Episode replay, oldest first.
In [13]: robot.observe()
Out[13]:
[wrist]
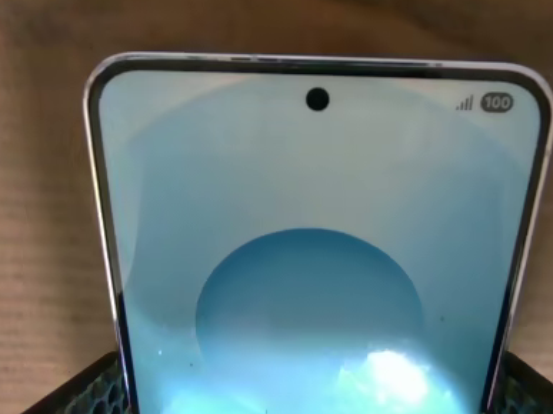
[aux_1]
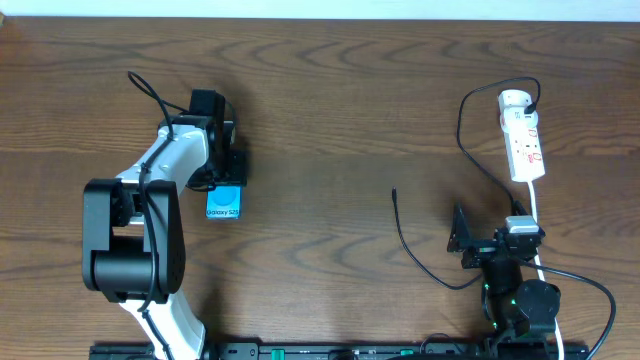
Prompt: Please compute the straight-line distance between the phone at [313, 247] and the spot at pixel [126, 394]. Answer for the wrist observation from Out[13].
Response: About 51 mm

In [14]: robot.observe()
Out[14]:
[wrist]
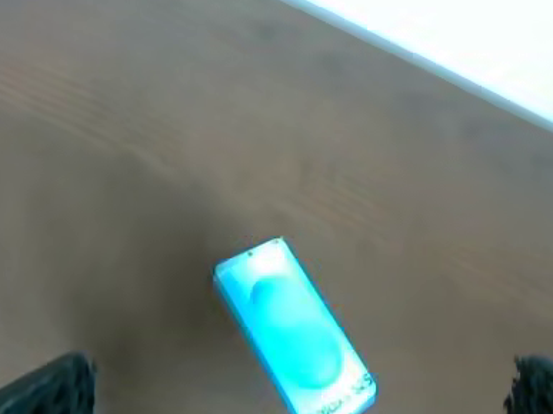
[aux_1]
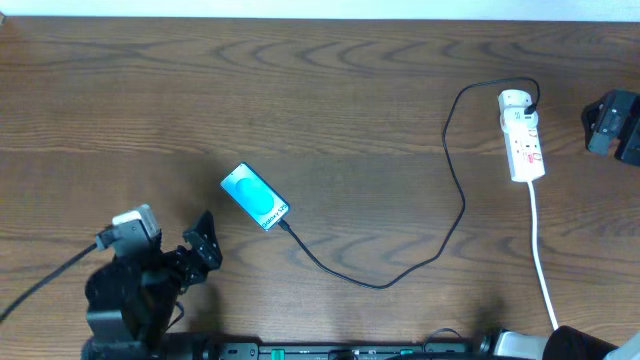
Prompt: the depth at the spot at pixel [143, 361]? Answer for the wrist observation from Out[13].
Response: About 85 mm

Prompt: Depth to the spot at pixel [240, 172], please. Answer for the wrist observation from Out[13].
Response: About 71 mm

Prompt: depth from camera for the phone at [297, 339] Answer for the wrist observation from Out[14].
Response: About 340 mm

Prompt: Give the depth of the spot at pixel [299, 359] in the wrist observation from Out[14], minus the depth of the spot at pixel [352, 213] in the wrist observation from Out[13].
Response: 260 mm

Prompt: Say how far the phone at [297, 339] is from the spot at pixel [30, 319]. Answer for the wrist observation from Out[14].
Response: About 177 mm

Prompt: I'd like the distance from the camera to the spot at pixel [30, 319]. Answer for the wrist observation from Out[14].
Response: About 297 mm

